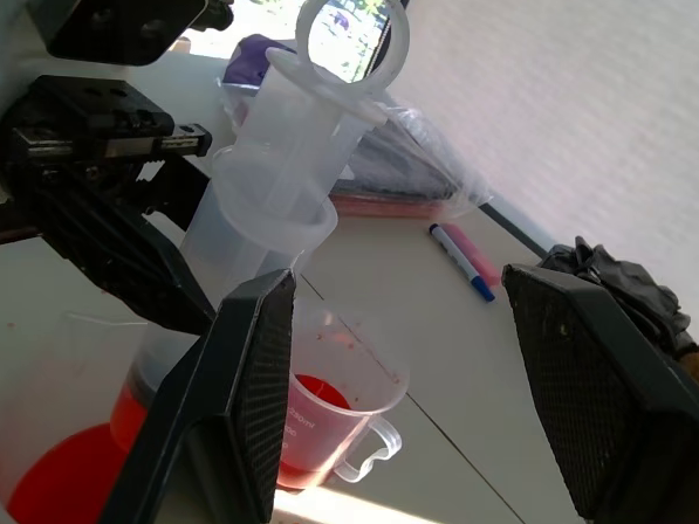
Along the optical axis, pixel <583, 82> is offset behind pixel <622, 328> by 66.9 cm.
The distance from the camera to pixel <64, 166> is 14.5 cm.
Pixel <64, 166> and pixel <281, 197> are 6.9 cm apart.
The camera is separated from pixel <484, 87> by 84.4 cm.
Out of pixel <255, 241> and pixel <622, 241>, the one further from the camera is pixel <622, 241>.
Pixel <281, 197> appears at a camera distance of 15.8 cm.
